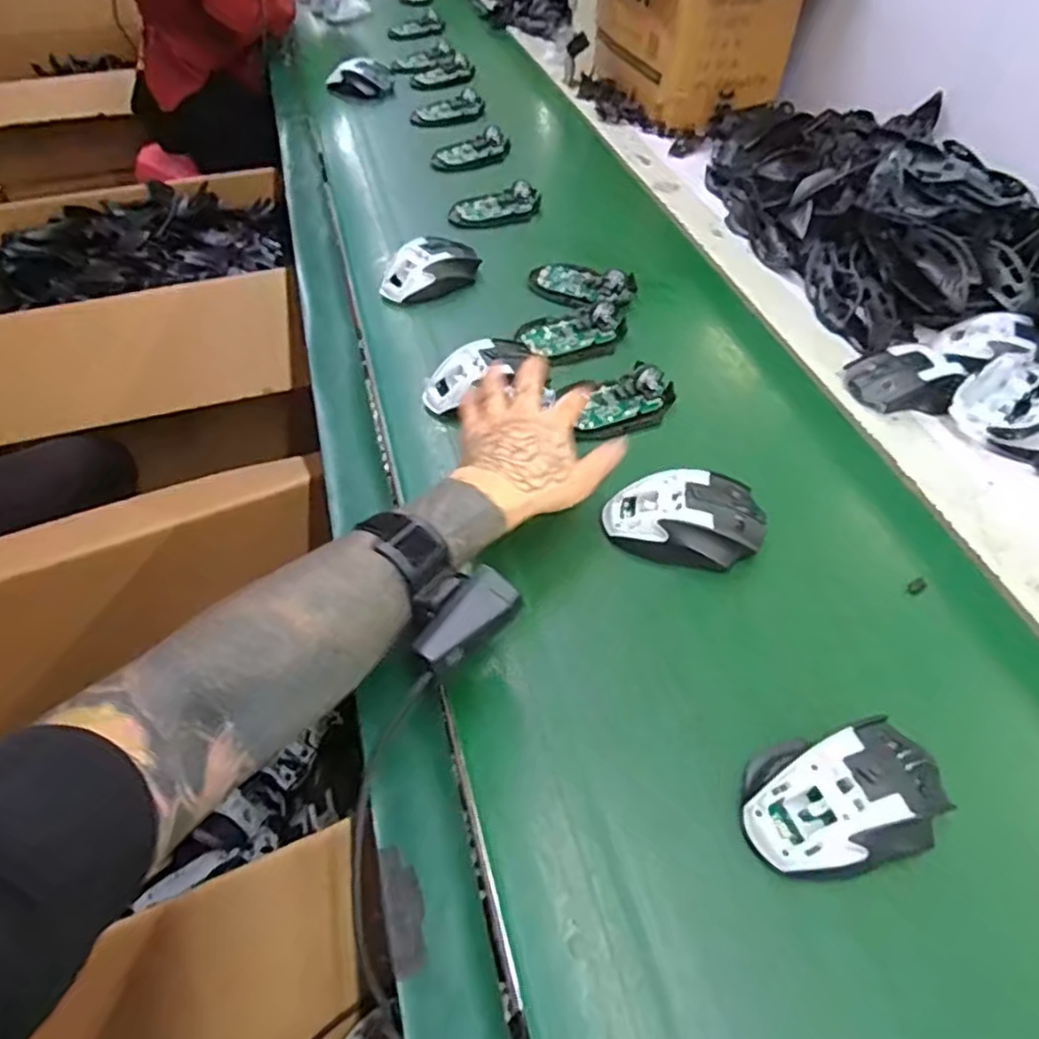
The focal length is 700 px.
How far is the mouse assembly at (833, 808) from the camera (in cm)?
40.3
